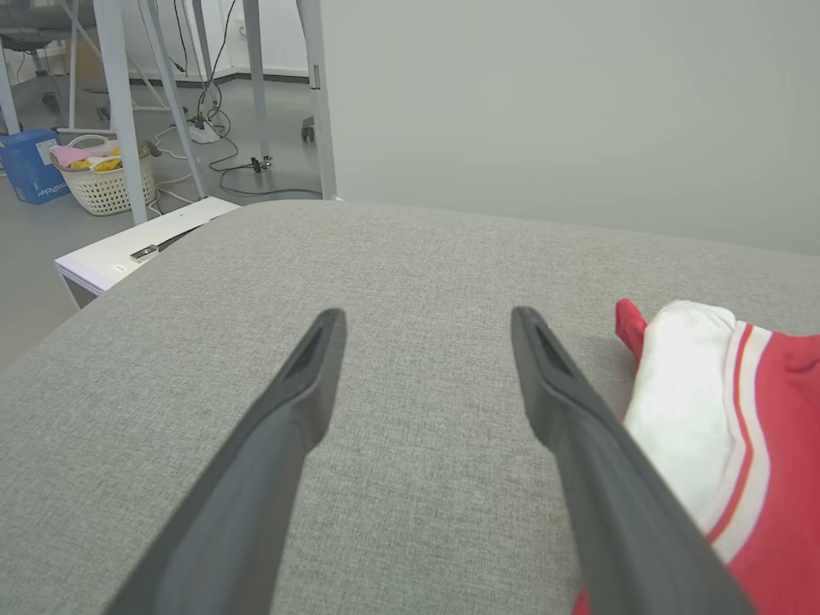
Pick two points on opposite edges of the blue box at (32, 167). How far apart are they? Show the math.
Actual span ≈ 21.2 cm
Opposite edges: (23, 132), (42, 203)
Span in pixels = √((42 - 23)² + (203 - 132)²) = 73 px
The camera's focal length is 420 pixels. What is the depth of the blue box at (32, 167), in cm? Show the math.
Depth = focal length · actual span / span in pixels = 420 · 21.2 / 73 = 122.0 cm
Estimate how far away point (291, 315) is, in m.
0.292
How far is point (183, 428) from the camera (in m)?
0.220
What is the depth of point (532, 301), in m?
0.301
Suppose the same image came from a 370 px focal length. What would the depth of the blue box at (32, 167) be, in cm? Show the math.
Depth = focal length · actual span / span in pixels = 370 · 21.2 / 73 = 107.5 cm
